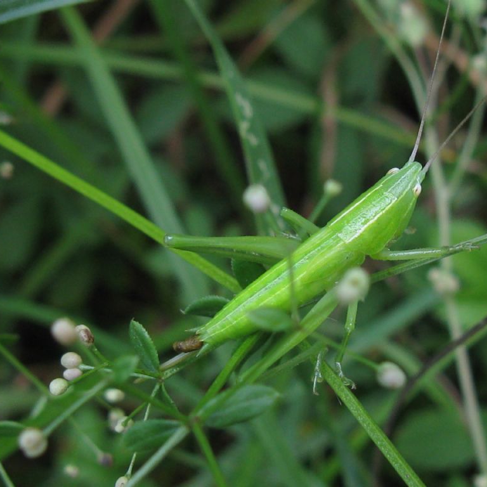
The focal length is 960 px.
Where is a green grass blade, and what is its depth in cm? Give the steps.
Position in the image: (130, 144)
Edges: (68, 9), (196, 295)
Span in the image = √((196 − 68)² + (295 − 9)²) = 313 px
Real span ≈ 3.8 cm
Depth = focal length × real span / span in the image = 960 × 3.8 / 313 = 11.7 cm
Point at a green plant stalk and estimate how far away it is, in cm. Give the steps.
Position in the image: (454, 314)
Edges: (430, 92), (482, 472)
Span in the image = √((482 − 430)² + (472 − 92)²) = 384 px
Real span ≈ 4.5 cm
Depth = focal length × real span / span in the image = 960 × 4.5 / 384 = 11.2 cm
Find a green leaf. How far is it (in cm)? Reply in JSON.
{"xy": [428, 444], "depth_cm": 12.1}
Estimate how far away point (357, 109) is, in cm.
13.9
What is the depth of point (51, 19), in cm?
14.4
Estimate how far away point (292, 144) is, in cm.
14.3
